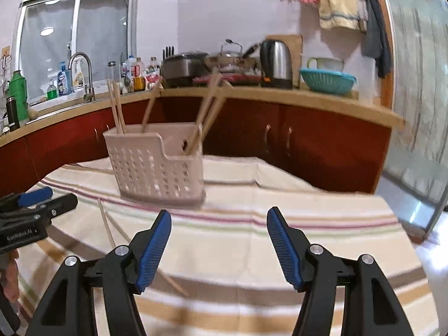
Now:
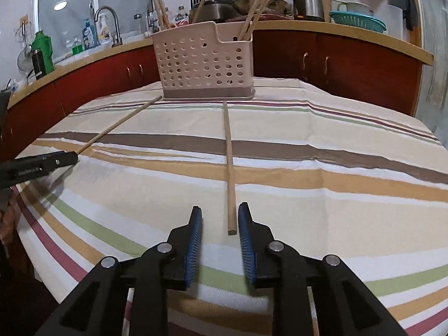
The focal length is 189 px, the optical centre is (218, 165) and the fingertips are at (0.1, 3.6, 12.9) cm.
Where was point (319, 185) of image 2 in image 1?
[235, 329]
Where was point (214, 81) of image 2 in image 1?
[163, 191]
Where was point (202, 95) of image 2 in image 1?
[153, 202]
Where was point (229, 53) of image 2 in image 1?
[175, 169]
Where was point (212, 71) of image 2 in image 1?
[160, 182]
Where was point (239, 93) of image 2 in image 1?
[188, 204]
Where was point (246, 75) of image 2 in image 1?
[193, 187]
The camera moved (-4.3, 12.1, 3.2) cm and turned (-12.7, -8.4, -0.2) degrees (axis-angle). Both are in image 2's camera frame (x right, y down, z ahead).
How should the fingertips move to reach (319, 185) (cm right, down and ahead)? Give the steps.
In image 1: (235, 329)
Lens distortion: too large to triangulate
Depth ~ 14.0 cm
Right of the camera ~ 8.3 cm
Down from the camera ~ 1.7 cm
From the fingertips = (right, down, depth) - fingertips = (8.3, 1.7, 14.0) - (0.1, 3.6, 12.9) = (8.2, -1.9, 1.1) cm
Would closing now pinch that exact spot? no
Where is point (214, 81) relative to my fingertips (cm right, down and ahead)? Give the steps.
In image 1: (163, 191)
Lens distortion: too large to triangulate
Depth ~ 30.9 cm
Right of the camera ~ -0.7 cm
Down from the camera ~ -14.7 cm
From the fingertips = (right, down, depth) - fingertips = (-0.7, -14.7, 30.9) - (0.1, 3.6, 12.9) = (-0.8, -18.3, 18.0) cm
Would closing now pinch that exact spot? no
